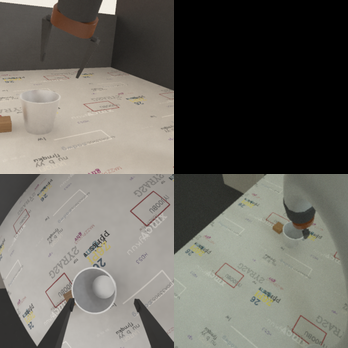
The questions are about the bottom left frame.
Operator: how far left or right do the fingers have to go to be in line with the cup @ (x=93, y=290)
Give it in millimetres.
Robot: Just about 19 millimetres left.
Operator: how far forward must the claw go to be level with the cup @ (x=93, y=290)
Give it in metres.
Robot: About 0.140 metres.
